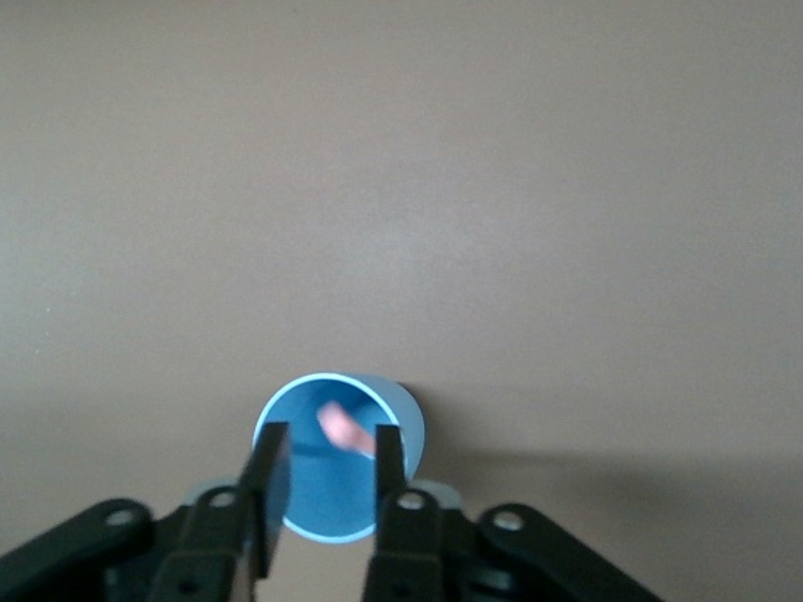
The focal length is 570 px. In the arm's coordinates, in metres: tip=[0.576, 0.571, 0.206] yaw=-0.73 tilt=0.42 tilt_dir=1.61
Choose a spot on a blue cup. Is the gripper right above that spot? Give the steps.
Blue cup: pixel (332, 495)
Going straight down, the gripper lands at: (449, 401)
Offset right in the picture ≈ -0.042 m
Offset up in the picture ≈ -0.037 m
Picture right, in the arm's axes = (cos(yaw), sin(yaw)) = (cos(-0.73), sin(-0.73)) = (0.745, -0.667)
Picture up, in the arm's axes = (-sin(yaw), cos(yaw)) = (0.667, 0.745)
Move = offset right × picture right + offset up × picture up = -0.042 × (0.745, -0.667) + (-0.037) × (0.667, 0.745) = (-0.056, 0.000) m
New position = tip + move = (0.576, 0.571) + (-0.056, 0.000) = (0.520, 0.571) m
Distance to move = √((-0.056)² + 0.000²) = 0.056 m
Lined up (within 0.02 m)? 0.056 ≥ 0.02, so no
